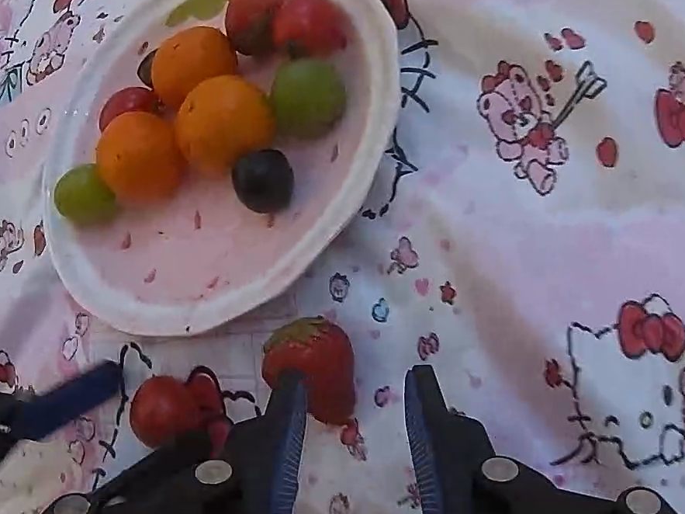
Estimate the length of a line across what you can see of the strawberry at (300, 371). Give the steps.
Actual span: about 3.0 cm
Opposite edges: (261, 371), (353, 371)
Span in pixels = 353 - 261 = 92 px
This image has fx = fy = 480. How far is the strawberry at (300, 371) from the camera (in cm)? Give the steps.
Distance from the camera = focal length * actual span / span in pixels = 480 * 3.0 / 92 = 15.7 cm
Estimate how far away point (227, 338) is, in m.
0.187
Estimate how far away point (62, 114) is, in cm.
23.1
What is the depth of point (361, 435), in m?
0.158
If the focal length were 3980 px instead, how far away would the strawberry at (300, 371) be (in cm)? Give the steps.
Distance from the camera = focal length * actual span / span in pixels = 3980 * 3.0 / 92 = 129.8 cm
